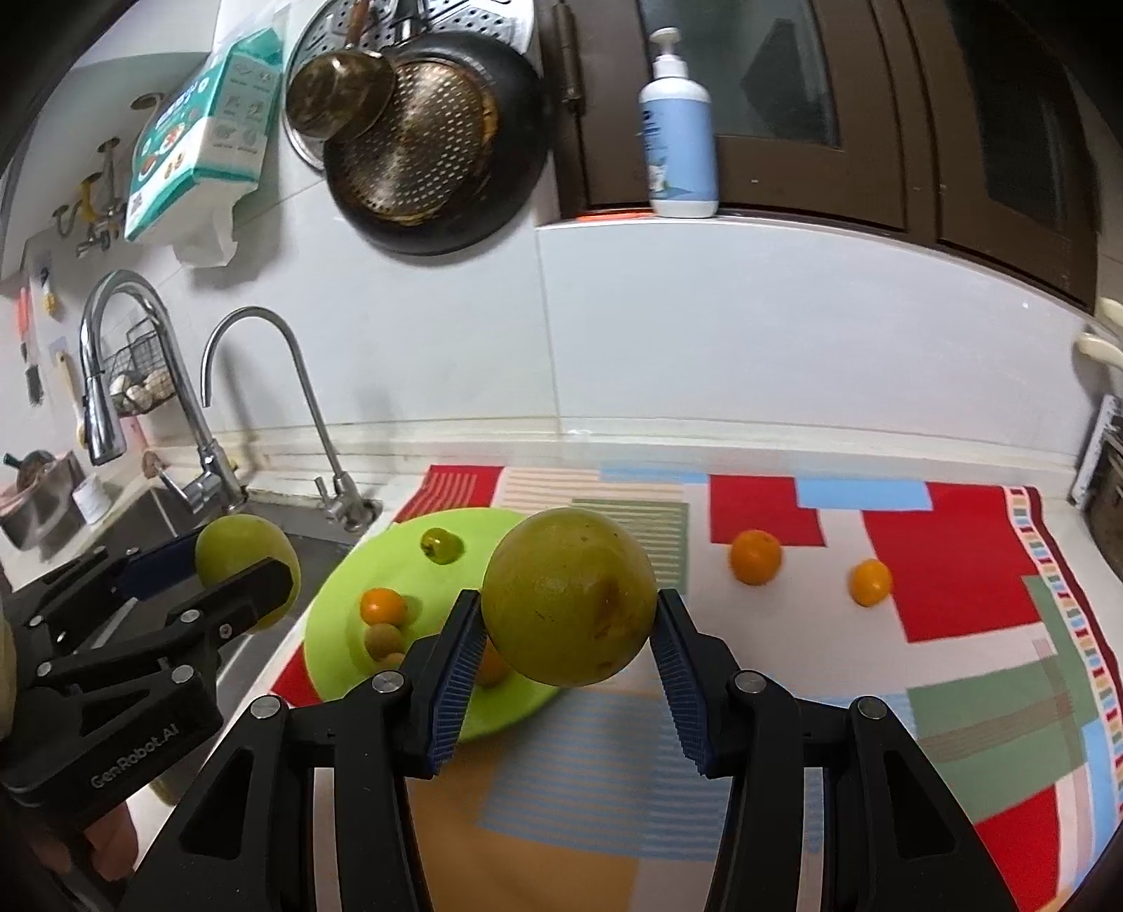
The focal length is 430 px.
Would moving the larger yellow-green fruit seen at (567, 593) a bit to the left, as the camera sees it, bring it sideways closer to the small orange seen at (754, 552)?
no
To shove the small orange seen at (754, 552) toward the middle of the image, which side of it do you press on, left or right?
right
